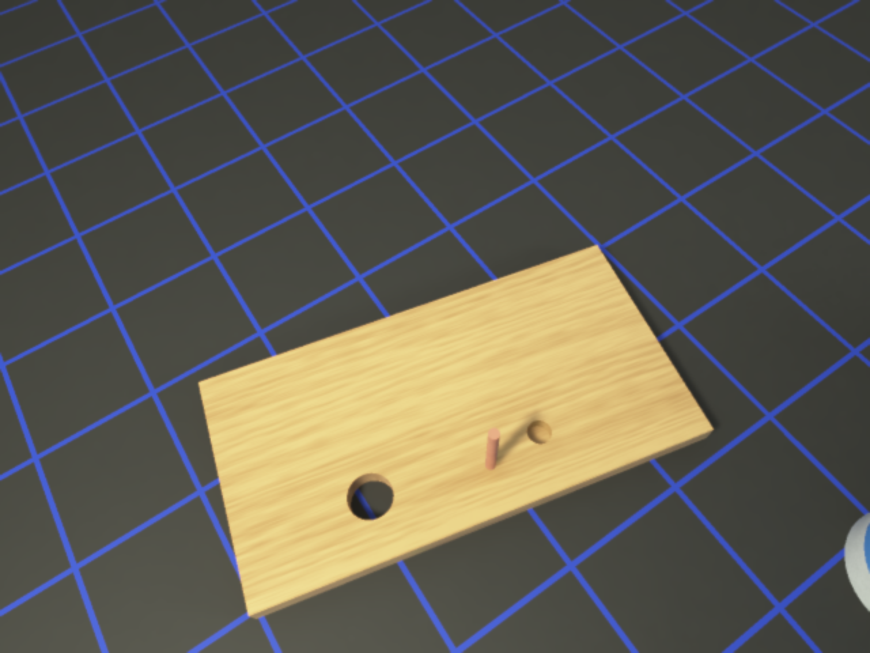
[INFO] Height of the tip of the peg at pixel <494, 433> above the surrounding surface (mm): 39
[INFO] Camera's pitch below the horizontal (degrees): 60
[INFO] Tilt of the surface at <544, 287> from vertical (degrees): 90
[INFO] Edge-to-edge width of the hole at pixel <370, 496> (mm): 20
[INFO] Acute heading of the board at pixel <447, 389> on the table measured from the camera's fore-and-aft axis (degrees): 73
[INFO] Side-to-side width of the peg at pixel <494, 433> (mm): 5
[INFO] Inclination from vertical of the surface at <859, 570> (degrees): 0
